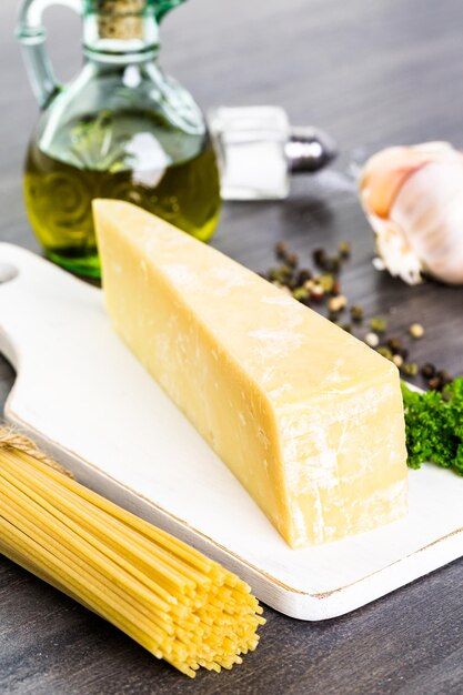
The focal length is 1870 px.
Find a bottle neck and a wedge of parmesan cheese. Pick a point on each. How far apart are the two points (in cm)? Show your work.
Bottle neck: pixel (120, 37), depth ≈ 80.7 cm
Wedge of parmesan cheese: pixel (258, 380), depth ≈ 63.6 cm
Offset in the image plane ≈ 15.5 cm
Depth offset = 80.7 − 63.6 = 17.1 cm
Distance = √(offset in the image plane² + depth offset²) = √(15.5² + 17.1²) = 23.1 cm
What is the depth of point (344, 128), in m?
1.025
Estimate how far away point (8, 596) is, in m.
0.644
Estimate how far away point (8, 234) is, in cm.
89.7
